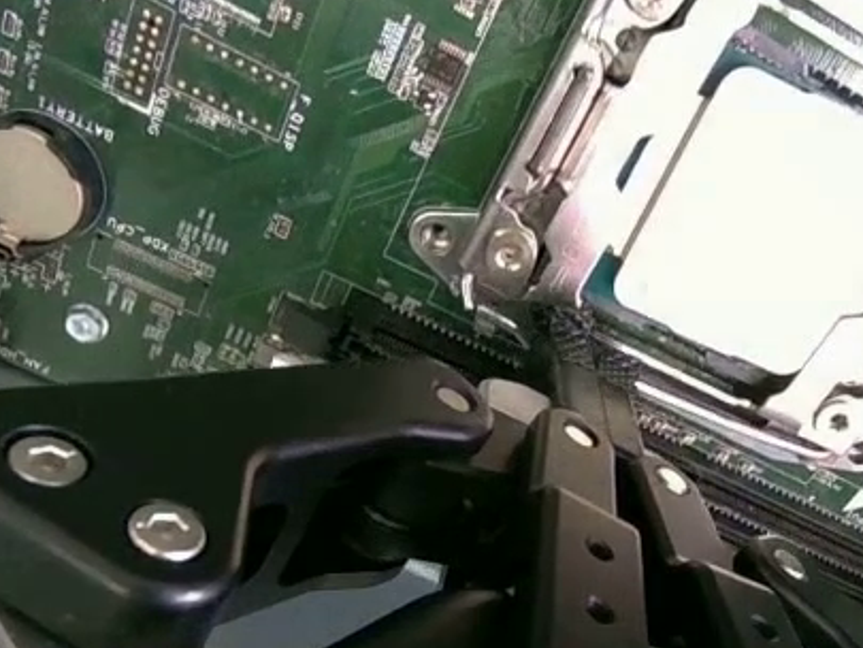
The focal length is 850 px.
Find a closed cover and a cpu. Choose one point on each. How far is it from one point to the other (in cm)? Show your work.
Closed cover: pixel (853, 382), depth ≈ 15.9 cm
Cpu: pixel (778, 190), depth ≈ 13.4 cm
Offset across the image ≈ 3.6 cm
Depth offset = 15.9 - 13.4 = 2.5 cm
Total distance = sqrt(offset across the image^2 + depth offset^2) = sqrt(3.6^2 + 2.5^2) = 4.4 cm
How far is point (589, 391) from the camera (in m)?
0.137
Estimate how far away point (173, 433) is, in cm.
8.2
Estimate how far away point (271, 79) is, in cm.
13.7
